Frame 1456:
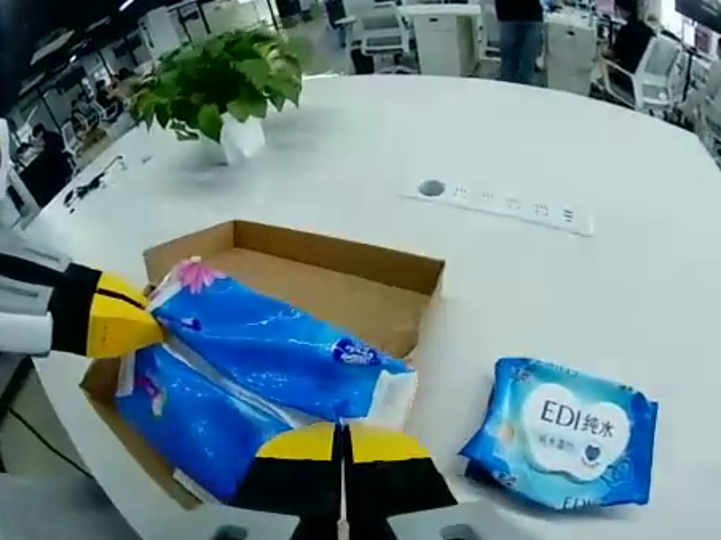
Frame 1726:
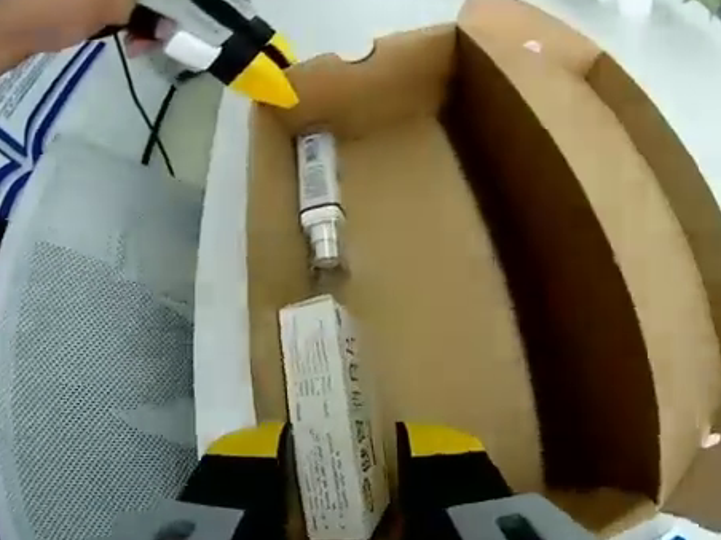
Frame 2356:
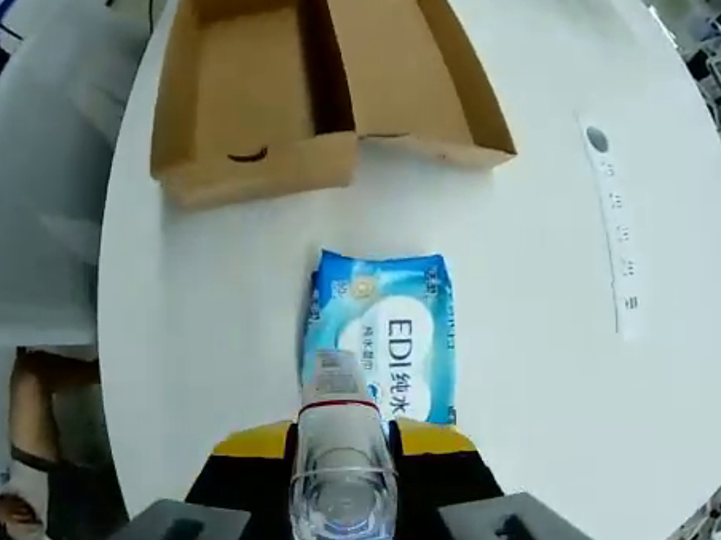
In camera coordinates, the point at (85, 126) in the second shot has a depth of 45.0in.
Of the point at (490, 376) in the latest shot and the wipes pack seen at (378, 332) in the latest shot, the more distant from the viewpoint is the point at (490, 376) in the latest shot.
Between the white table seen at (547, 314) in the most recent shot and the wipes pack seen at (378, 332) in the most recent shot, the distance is 7.2in.
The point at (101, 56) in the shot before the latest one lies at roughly 46.8in from the camera.
